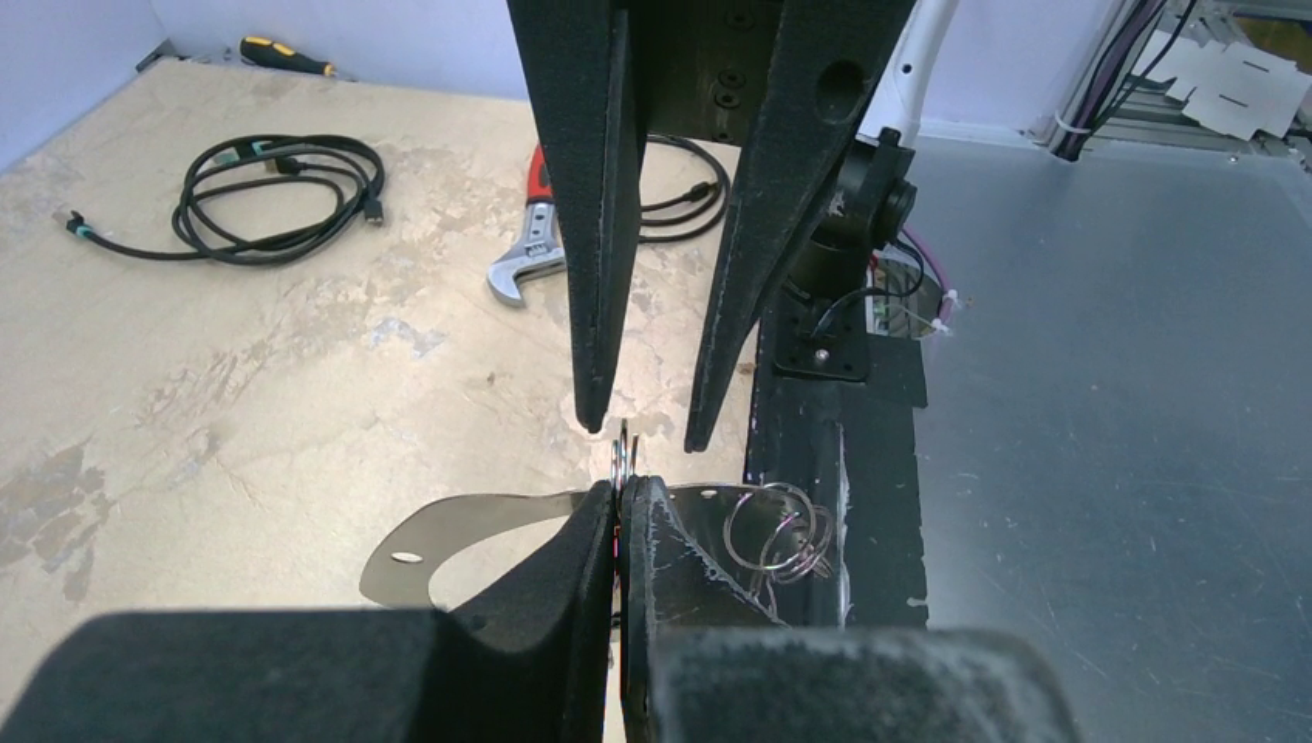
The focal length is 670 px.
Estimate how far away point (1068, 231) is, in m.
0.610
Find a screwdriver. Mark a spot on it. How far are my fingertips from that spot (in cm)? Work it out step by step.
Where the fingertips would meet: pixel (630, 486), depth ≈ 14.8 cm
Screwdriver: pixel (266, 53), depth ≈ 76.9 cm
Forward = object depth - fingertip depth = 76.9 - 14.8 = 62.1 cm
Right of the fingertips ≈ -46.0 cm
Down from the fingertips ≈ -40.3 cm
Total distance = √(forward² + right² + down²) = √(62.1² + (-46.0)² + (-40.3)²) = 87.2 cm
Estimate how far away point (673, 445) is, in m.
0.454
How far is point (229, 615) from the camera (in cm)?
3.4
